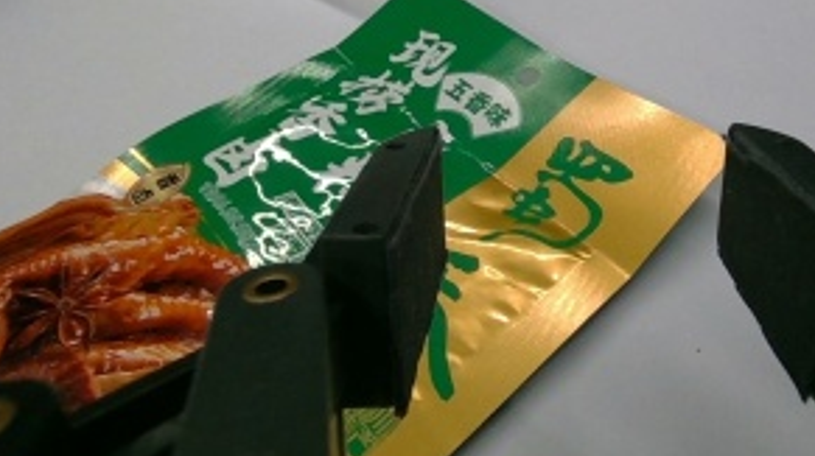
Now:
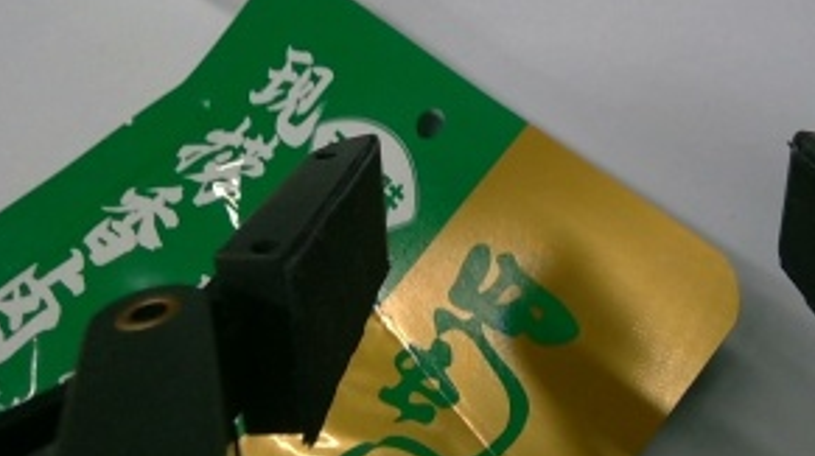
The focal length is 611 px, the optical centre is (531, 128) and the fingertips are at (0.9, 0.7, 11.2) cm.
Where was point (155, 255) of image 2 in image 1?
[331, 138]
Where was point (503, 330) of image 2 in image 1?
[584, 178]
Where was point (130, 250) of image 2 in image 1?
[312, 133]
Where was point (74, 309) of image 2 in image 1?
[276, 163]
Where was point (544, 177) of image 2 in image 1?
[608, 103]
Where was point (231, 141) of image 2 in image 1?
[375, 83]
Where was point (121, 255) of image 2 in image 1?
[306, 136]
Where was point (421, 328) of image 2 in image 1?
[528, 181]
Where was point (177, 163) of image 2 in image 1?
[340, 90]
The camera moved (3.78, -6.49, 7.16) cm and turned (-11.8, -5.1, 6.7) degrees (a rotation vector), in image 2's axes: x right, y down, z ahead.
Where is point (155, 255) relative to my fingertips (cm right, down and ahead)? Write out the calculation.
Match in image 1: (331, 138)
Lens distortion: small
With the camera's turn undone = (331, 138) rotated by (11.8, 5.1, -6.7) degrees = (383, 32)
Disparity in x = 383 - 155 = 228 px
Pixels from centre = 383 - 531 = -148 px
Depth = (focal length * move right - pixels from centre * move ahead) / disparity = (611 * 3.78 - (-148) * 7.16) / 228 = (2309.58 - (-1059.68)) / 228 = 3369.26 / 228 = 14.8 cm
Right of the camera = (x - centre x) * depth / focal length = (155 - 531) * 14.8 / 611 = -9.1 cm
Down from the camera = (y - centre y) * depth / focal length = (255 - 128) * 14.8 / 611 = 3.1 cm
From the fingertips = (right, down, depth) - fingertips = (-9.1, 3.1, 14.8) - (0.9, 0.7, 11.2) = (-10.0, 2.4, 3.6) cm
Between the fingers? no
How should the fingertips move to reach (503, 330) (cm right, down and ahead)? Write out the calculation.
Match in image 1: (584, 178)
Lens distortion: small
With the camera's turn undone = (584, 178) rotated by (11.8, 5.1, -6.7) degrees = (638, 42)
Disparity in y = 42 - 330 = -288 px
Pixels from centre = 42 - 128 = -86 px
Depth = (focal length * move down - pixels from centre * move ahead) / disparity = (611 * (-6.49) - (-86) * 7.16) / (-288) = (-3965.39 - (-615.76)) / (-288) = -3349.63 / (-288) = 11.6 cm
Right of the camera = (x - centre x) * depth / focal length = (503 - 531) * 11.6 / 611 = -0.5 cm
Down from the camera = (y - centre y) * depth / focal length = (330 - 128) * 11.6 / 611 = 3.8 cm
From the fingertips = (right, down, depth) - fingertips = (-0.5, 3.8, 11.6) - (0.9, 0.7, 11.2) = (-1.4, 3.1, 0.4) cm
Between the fingers? no
